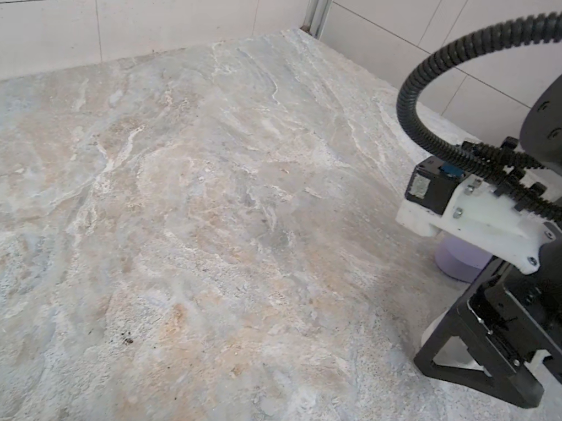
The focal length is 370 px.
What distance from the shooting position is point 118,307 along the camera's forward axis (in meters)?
0.272

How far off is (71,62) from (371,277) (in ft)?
1.632

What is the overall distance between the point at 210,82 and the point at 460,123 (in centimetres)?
44.4

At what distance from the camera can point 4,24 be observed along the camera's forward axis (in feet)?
1.397

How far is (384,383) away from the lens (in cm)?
30.0

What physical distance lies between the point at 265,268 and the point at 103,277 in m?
0.143

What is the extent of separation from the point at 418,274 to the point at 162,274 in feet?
0.829

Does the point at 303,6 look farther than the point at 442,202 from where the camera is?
Yes

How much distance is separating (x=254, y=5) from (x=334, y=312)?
1.908 feet

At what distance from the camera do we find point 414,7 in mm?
707

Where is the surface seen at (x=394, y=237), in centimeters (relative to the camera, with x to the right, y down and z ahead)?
(11.6, 2.9, 42.4)

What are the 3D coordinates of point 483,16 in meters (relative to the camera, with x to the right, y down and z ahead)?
(0.298, -0.275, 0.648)

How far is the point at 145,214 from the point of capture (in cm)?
34.4

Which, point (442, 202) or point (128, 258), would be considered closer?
point (442, 202)

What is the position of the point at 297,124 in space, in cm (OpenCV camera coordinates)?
(1.6, -11.0, 53.2)

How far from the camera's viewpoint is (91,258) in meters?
0.293

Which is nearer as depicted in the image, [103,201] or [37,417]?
[37,417]

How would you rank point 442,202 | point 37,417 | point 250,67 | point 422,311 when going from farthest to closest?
1. point 250,67
2. point 422,311
3. point 442,202
4. point 37,417

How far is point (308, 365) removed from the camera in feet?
0.952

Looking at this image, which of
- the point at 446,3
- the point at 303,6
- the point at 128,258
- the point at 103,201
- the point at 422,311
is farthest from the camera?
the point at 303,6

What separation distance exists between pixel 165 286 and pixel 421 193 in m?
0.207

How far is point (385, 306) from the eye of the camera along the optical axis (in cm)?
35.3

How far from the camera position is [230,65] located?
60.4 centimetres
